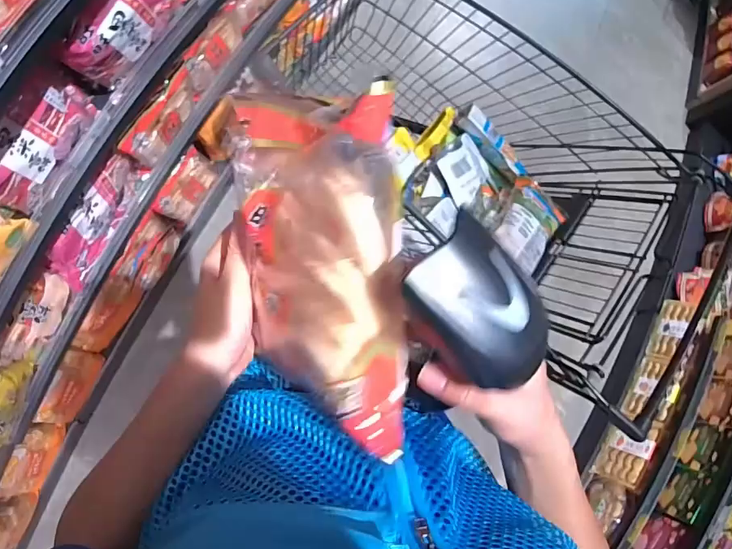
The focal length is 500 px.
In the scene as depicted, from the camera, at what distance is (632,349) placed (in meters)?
1.517

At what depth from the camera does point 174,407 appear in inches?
13.76

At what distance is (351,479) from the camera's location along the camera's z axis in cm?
29.9

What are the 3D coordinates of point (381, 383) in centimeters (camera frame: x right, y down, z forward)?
(1.0, 6.6, 29.4)

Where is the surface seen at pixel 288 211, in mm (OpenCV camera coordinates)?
(-48, -39, 303)

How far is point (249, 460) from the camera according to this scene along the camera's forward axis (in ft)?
1.115

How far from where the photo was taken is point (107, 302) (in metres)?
1.065

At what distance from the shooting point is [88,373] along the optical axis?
110.5 centimetres

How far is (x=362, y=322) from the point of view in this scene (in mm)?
282

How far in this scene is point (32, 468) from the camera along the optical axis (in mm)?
965

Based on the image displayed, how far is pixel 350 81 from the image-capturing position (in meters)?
1.058

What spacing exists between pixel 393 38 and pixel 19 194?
80.2 cm

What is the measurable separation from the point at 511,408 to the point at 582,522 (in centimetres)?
16.8

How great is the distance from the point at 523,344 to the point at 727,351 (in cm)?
132.5

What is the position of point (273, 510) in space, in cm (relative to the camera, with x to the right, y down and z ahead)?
(-5.1, 13.6, 26.0)
